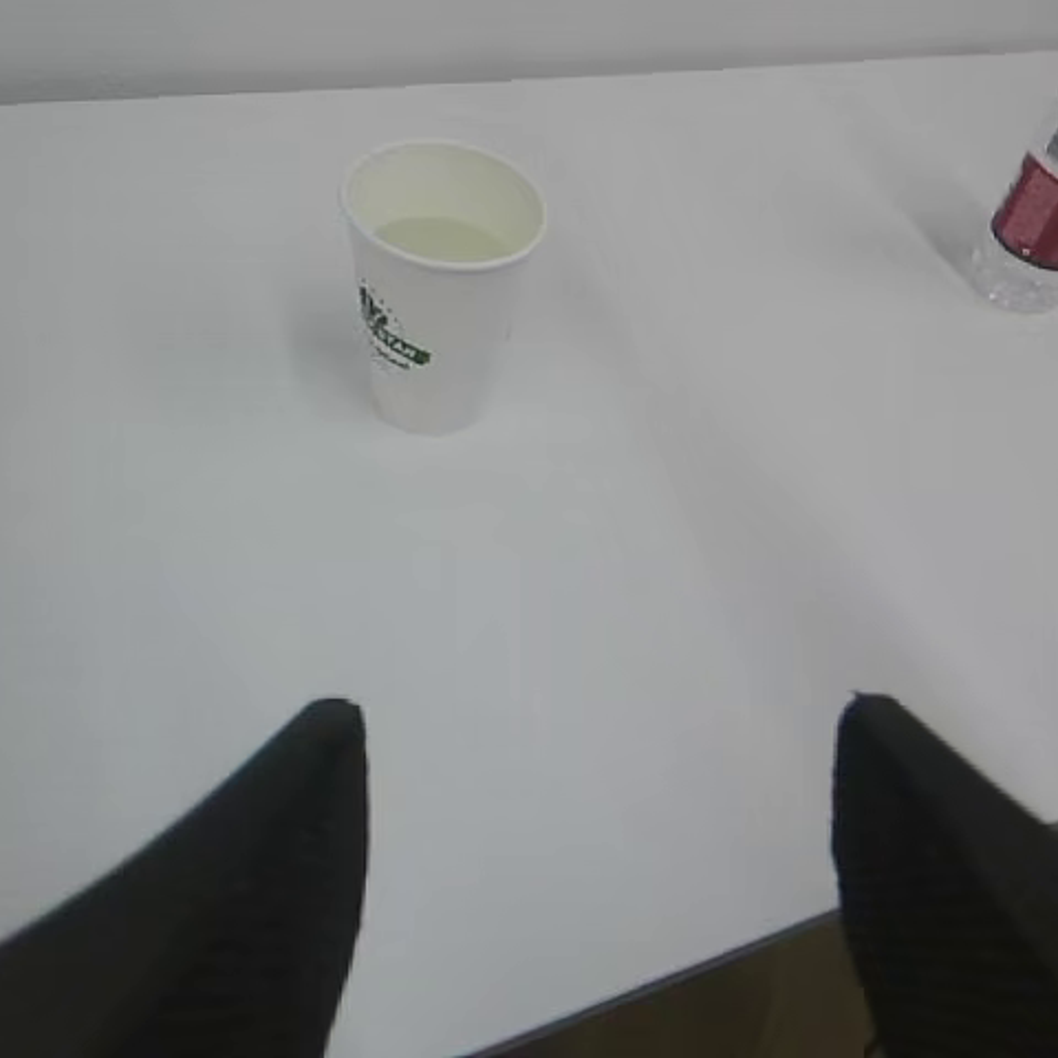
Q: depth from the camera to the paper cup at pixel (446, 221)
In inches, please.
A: 20 in.
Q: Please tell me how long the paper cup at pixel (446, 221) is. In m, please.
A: 0.13 m.
